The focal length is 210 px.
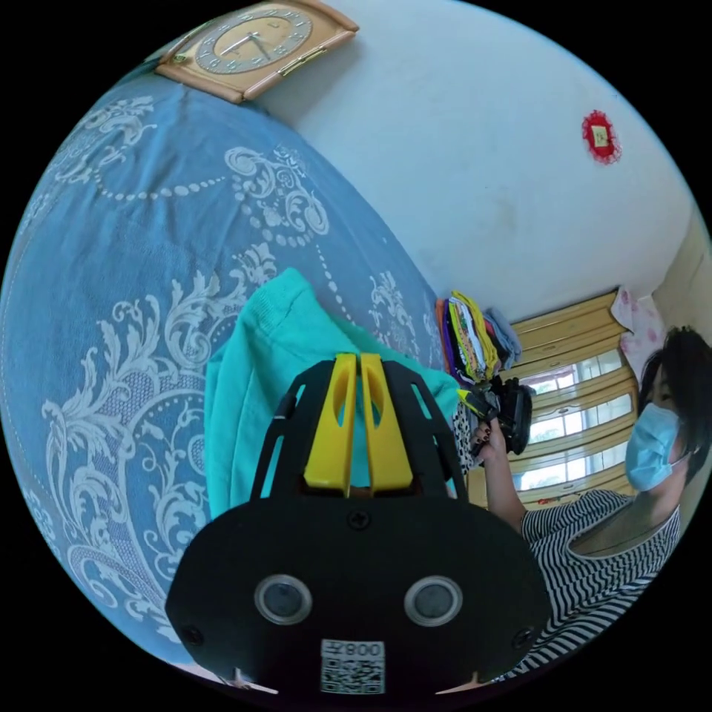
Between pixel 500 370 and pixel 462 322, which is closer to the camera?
pixel 462 322

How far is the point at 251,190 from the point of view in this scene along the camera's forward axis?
33.6 cm

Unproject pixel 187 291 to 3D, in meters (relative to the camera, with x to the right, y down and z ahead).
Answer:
(-0.239, -0.097, 0.222)

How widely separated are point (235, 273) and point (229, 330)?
10.4 cm

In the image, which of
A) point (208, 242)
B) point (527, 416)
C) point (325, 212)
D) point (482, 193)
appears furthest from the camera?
point (527, 416)

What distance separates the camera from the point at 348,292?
1.850 feet

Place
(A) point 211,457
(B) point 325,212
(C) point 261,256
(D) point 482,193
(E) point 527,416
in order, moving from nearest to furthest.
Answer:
1. (A) point 211,457
2. (C) point 261,256
3. (B) point 325,212
4. (D) point 482,193
5. (E) point 527,416

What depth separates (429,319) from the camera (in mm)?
1266

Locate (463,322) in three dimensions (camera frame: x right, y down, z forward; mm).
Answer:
(714, -268, 1304)

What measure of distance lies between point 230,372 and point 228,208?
1.079 ft

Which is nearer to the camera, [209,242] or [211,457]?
[211,457]

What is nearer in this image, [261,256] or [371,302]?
[261,256]

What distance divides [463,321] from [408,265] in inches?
21.17

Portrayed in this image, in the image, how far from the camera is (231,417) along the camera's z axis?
211 millimetres

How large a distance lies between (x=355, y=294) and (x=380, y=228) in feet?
1.914

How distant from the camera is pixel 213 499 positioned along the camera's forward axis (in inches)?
6.68

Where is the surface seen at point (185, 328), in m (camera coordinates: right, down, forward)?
(-0.227, -0.044, 0.216)

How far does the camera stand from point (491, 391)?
63.52 inches

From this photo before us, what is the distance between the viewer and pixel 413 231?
43.43 inches

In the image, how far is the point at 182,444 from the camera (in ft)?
0.594

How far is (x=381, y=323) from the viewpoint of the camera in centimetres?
68.7

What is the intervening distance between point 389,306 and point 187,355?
0.686 m

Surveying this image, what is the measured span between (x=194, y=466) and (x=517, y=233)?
1849 mm
